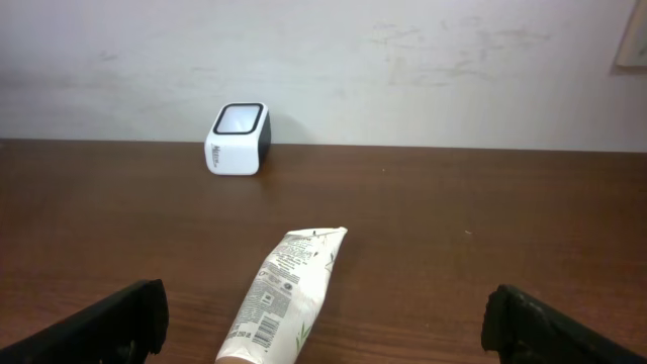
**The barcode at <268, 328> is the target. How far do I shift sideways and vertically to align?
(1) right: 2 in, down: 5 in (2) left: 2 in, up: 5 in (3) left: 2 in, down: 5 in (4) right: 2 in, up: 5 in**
3

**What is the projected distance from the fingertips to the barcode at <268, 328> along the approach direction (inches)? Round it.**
4 in

